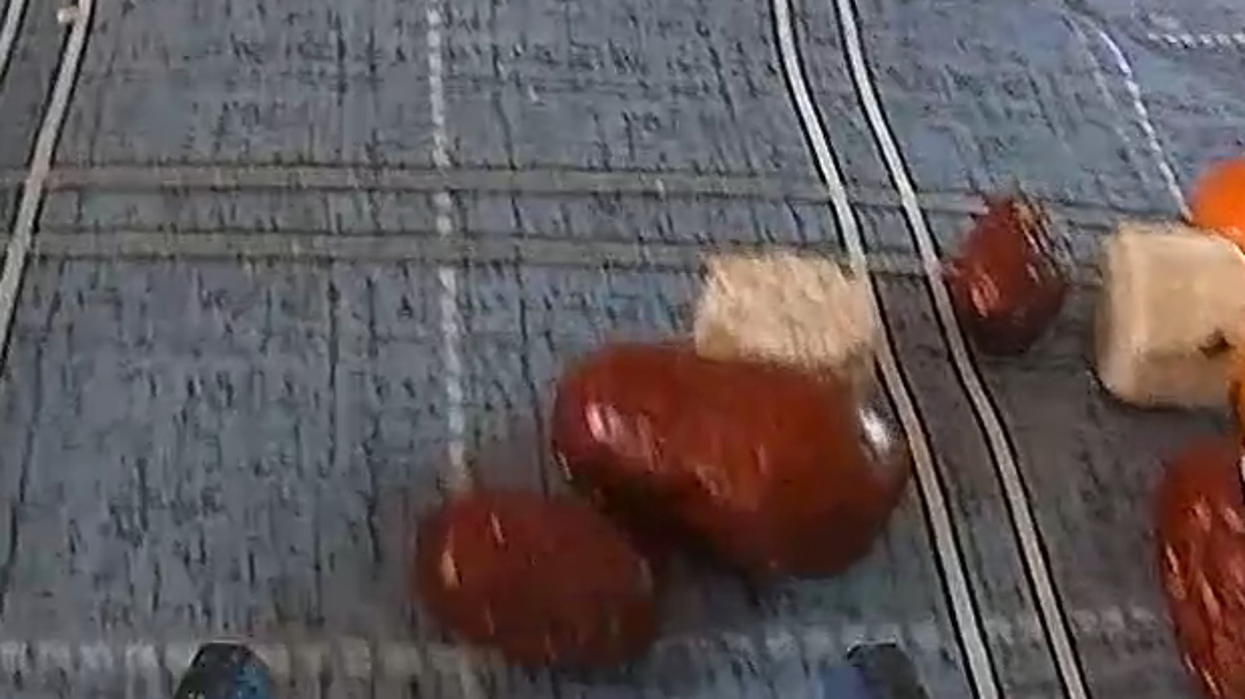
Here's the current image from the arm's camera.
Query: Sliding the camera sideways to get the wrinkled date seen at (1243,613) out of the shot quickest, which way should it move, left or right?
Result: left
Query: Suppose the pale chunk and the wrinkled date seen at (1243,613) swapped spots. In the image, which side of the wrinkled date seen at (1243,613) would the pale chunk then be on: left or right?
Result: right
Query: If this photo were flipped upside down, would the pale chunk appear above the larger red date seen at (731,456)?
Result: no
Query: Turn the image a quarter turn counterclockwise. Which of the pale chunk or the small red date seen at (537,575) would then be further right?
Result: the small red date
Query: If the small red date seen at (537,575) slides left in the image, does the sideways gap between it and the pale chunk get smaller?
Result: no
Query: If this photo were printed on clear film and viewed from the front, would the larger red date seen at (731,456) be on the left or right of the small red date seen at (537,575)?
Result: right
